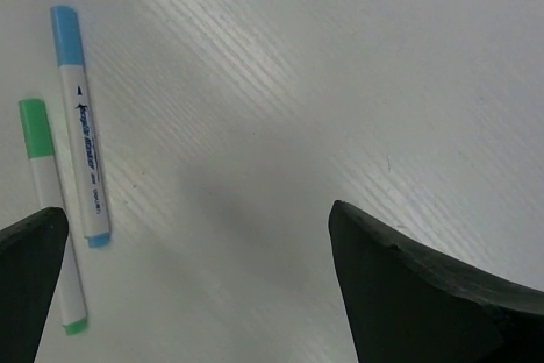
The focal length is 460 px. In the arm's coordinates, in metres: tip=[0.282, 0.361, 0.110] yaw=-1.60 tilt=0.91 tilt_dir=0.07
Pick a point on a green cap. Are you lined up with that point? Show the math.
Green cap: pixel (36, 128)
Where the gripper would land if lowered vertically: (223, 198)
Error right in the picture: about -0.094 m
Error up in the picture: about 0.036 m
Picture right, in the arm's axes = (cos(yaw), sin(yaw)) = (cos(-1.60), sin(-1.60)) = (-0.029, -1.000)
Picture up, in the arm's axes = (-sin(yaw), cos(yaw)) = (1.000, -0.029)
Move = error right * picture right + error up * picture up = -0.094 * (-0.029, -1.000) + 0.036 * (1.000, -0.029) = (0.039, 0.093) m
Target = tip + move = (0.282, 0.361) + (0.039, 0.093) = (0.321, 0.454) m
Length of the move = sqrt(0.039^2 + 0.093^2) = 0.101 m
Lined up (within 0.02 m)? 0.101 >= 0.02, so no
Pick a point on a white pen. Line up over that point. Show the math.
White pen: pixel (66, 35)
Where the gripper would land if lowered vertically: (223, 198)
Error right in the picture: about -0.076 m
Error up in the picture: about 0.082 m
Picture right, in the arm's axes = (cos(yaw), sin(yaw)) = (cos(-1.60), sin(-1.60)) = (-0.029, -1.000)
Picture up, in the arm's axes = (-sin(yaw), cos(yaw)) = (1.000, -0.029)
Move = error right * picture right + error up * picture up = -0.076 * (-0.029, -1.000) + 0.082 * (1.000, -0.029) = (0.084, 0.074) m
Target = tip + move = (0.282, 0.361) + (0.084, 0.074) = (0.366, 0.435) m
Length of the move = sqrt(0.084^2 + 0.074^2) = 0.112 m
Already lined up (within 0.02 m)? 0.112 >= 0.02, so no
